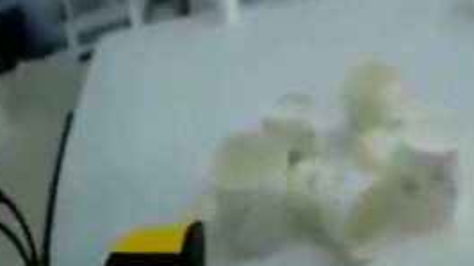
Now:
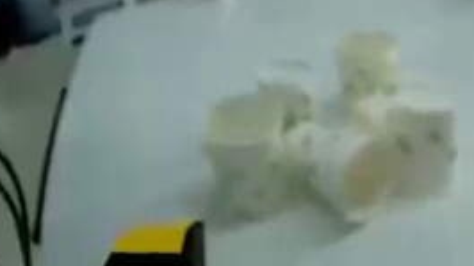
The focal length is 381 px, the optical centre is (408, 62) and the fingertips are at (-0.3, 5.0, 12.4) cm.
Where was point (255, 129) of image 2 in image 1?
[259, 171]
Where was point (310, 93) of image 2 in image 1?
[315, 129]
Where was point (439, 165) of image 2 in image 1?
[442, 202]
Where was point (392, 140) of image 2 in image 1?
[396, 181]
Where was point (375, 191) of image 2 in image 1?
[379, 228]
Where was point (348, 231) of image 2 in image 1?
out of view
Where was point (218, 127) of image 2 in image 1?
[223, 170]
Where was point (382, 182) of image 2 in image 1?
[386, 220]
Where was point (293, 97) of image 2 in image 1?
[297, 137]
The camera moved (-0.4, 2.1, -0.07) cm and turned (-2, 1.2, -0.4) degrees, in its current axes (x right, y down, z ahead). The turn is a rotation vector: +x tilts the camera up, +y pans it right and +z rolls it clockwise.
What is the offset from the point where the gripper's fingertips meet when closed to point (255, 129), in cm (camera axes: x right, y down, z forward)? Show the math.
In image 1: (259, 171)
Lens distortion: too large to triangulate
Depth by eye ~ 25.8 cm
Right of the camera ~ -11.2 cm
Down from the camera ~ 4.9 cm
Offset = (right, down, depth) - fingertips = (-11.2, 4.9, 25.8) - (-0.3, 5.0, 12.4) = (-10.9, -0.1, 13.4) cm
Between the fingers? no
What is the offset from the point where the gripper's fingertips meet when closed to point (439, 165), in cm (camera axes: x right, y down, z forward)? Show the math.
In image 1: (442, 202)
Lens distortion: too large to triangulate
Depth by eye ~ 30.7 cm
Right of the camera ~ 2.5 cm
Down from the camera ~ 8.5 cm
Offset = (right, down, depth) - fingertips = (2.5, 8.5, 30.7) - (-0.3, 5.0, 12.4) = (2.8, 3.5, 18.3) cm
Between the fingers? no
